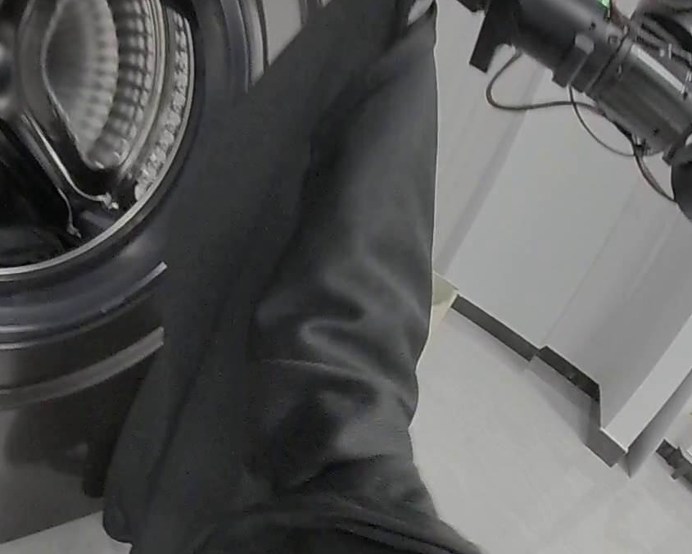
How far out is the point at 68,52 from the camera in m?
0.434

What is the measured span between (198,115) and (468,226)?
2.384 meters

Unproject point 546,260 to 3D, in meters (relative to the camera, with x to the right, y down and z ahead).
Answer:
(1.132, -0.123, 2.414)

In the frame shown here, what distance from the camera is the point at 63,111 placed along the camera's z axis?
1.491 ft

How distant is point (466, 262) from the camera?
2.609 metres

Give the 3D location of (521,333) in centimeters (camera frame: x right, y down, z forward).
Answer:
(103.8, 29.6, 250.2)

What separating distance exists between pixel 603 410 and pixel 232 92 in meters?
2.094

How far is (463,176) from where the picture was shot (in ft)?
7.136

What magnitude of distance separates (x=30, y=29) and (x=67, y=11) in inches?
2.22

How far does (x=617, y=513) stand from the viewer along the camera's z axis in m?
1.215

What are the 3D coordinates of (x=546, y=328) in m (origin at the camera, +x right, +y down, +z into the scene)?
(1.167, 0.255, 2.440)

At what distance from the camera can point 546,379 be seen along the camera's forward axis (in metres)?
2.275

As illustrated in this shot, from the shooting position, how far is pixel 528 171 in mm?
2409

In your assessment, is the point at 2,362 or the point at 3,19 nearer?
the point at 2,362

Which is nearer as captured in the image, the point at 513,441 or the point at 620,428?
the point at 513,441

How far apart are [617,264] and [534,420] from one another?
4.019 feet

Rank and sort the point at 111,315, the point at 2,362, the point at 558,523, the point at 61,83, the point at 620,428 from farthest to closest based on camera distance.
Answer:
the point at 620,428 → the point at 558,523 → the point at 61,83 → the point at 111,315 → the point at 2,362

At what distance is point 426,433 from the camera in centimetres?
106.3

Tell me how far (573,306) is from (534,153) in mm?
863

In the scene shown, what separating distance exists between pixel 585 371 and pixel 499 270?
0.783 m

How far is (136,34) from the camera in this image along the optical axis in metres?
0.503

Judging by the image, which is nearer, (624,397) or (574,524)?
(574,524)

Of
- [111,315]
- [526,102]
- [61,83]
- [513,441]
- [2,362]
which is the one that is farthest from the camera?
[526,102]
